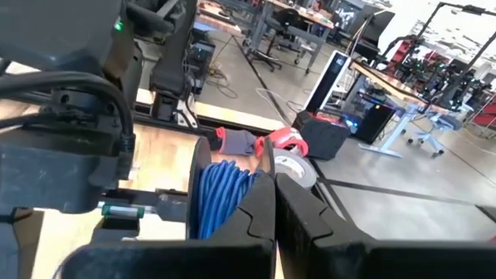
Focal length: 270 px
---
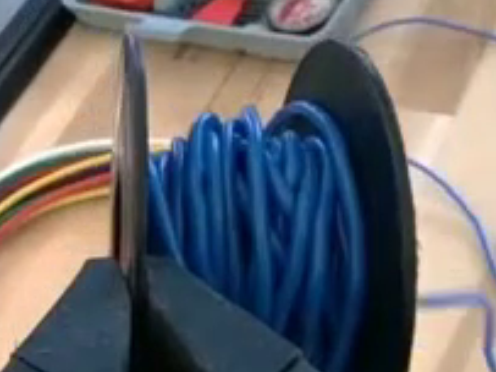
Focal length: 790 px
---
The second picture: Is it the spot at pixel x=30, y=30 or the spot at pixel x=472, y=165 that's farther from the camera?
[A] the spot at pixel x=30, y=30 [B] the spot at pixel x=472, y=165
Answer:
A
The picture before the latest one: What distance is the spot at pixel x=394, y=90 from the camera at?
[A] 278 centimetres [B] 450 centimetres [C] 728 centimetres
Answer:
A
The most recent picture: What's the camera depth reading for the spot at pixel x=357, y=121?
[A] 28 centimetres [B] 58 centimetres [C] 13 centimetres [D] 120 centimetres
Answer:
C
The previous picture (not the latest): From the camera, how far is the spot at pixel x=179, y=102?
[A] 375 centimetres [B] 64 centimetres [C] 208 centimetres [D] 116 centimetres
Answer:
B
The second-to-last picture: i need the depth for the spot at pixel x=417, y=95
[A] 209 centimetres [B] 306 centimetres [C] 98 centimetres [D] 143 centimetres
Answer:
B
